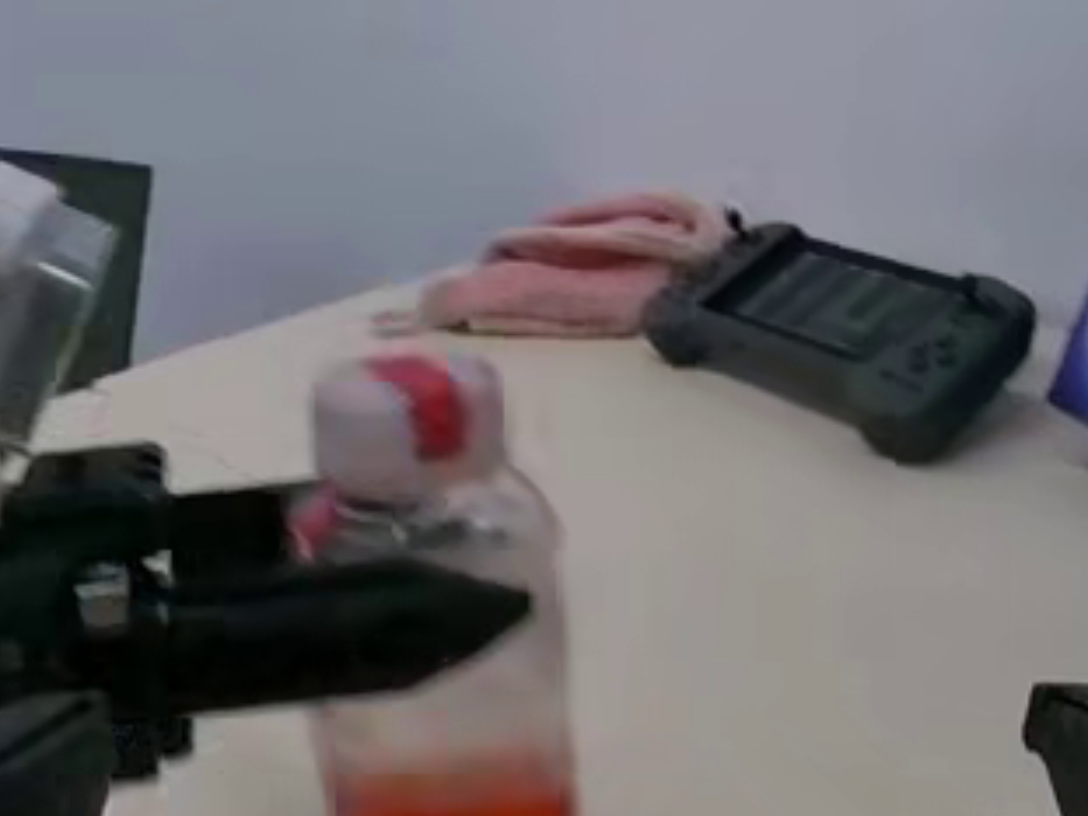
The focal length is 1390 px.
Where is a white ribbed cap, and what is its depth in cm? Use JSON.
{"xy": [404, 422], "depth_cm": 25.6}
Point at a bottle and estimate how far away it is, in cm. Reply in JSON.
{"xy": [453, 772], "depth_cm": 28.0}
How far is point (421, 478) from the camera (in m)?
0.259
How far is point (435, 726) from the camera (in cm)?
27.4
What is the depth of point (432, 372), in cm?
26.1
